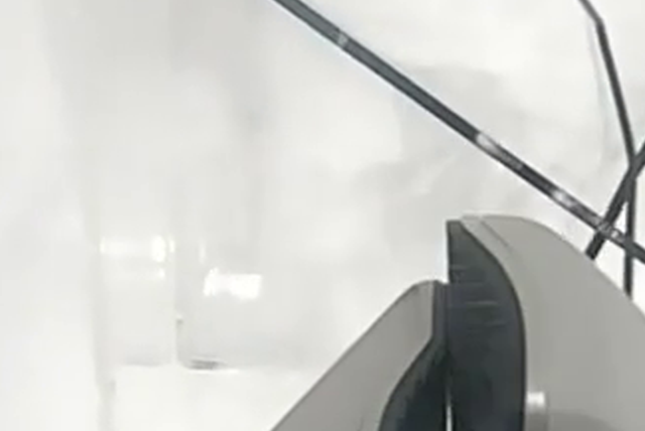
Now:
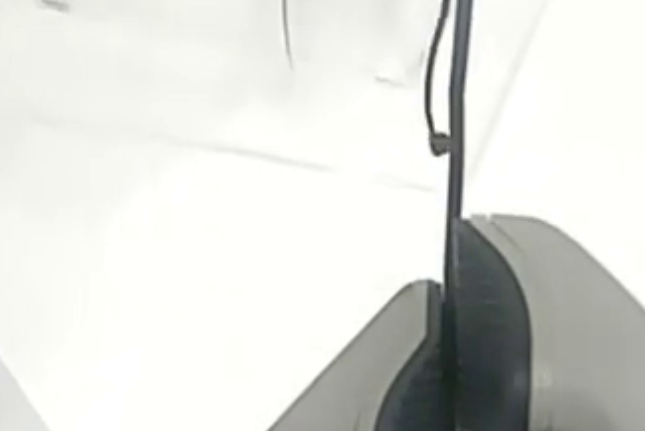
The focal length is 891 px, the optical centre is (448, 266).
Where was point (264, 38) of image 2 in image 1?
hidden
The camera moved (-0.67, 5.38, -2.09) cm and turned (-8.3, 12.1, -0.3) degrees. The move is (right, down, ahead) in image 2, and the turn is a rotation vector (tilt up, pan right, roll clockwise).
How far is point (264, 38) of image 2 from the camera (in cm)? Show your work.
Same point in image 1: hidden, so can't triangulate
Depth ≈ 19.8 cm
